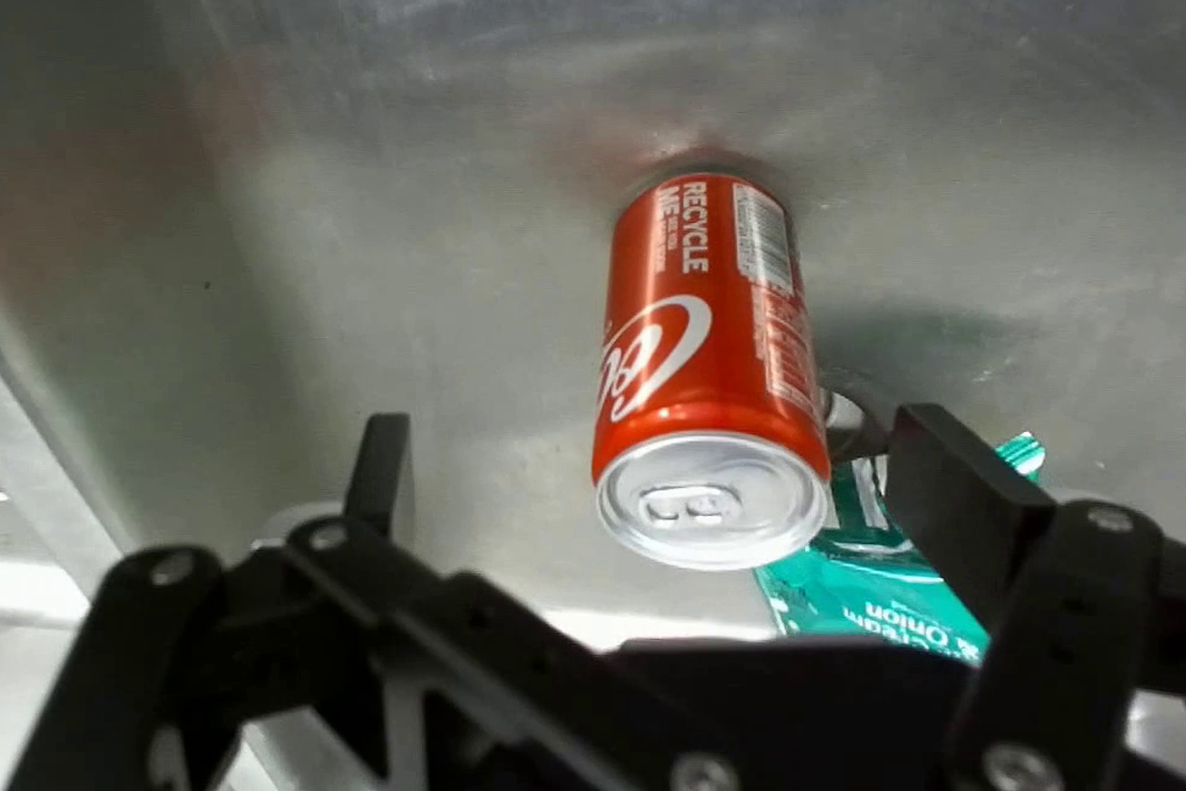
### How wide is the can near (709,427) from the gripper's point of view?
About 5.3 centimetres across.

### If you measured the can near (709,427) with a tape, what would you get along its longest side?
About 11.3 centimetres.

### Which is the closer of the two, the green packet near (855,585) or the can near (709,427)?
Looks like the can.

